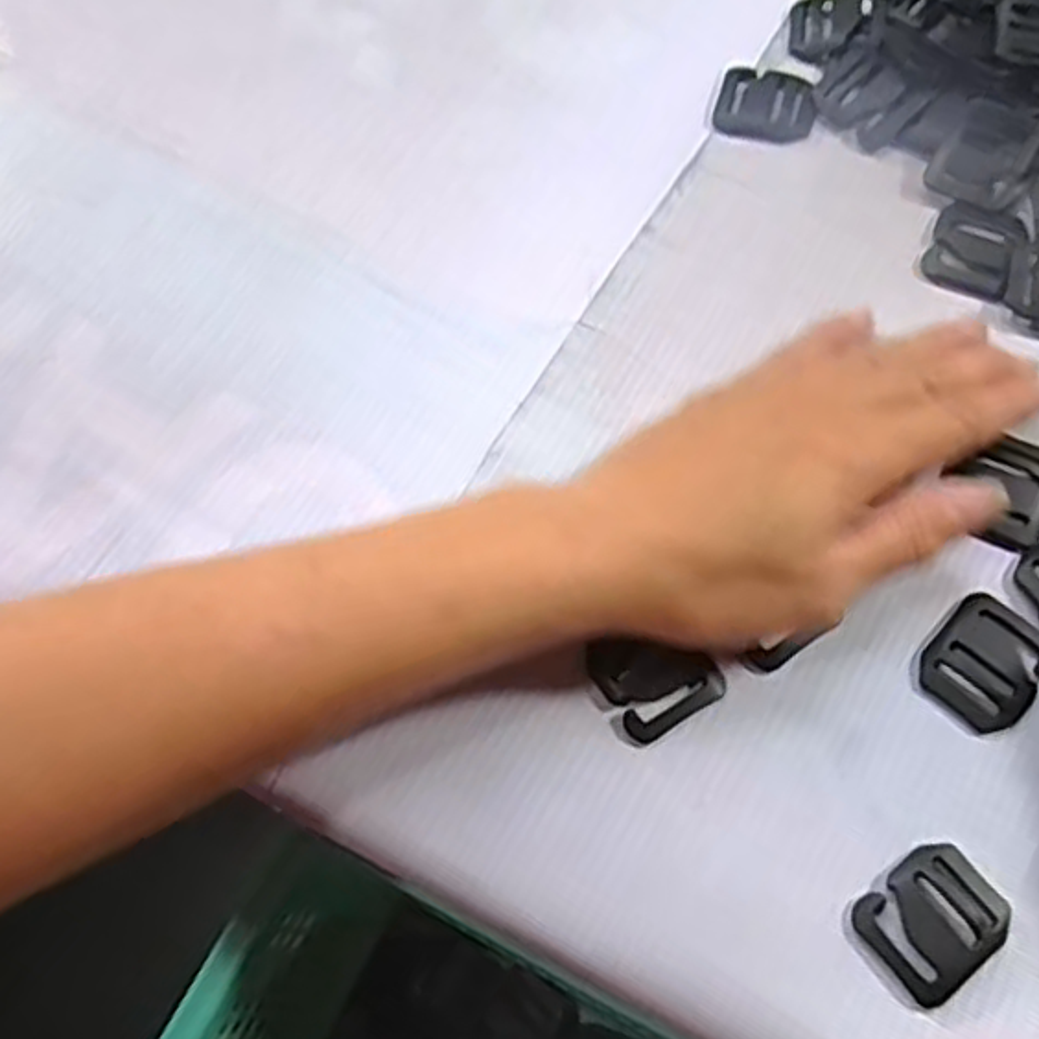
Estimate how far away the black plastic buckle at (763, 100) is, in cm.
37.9
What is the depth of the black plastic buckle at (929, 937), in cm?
27.0
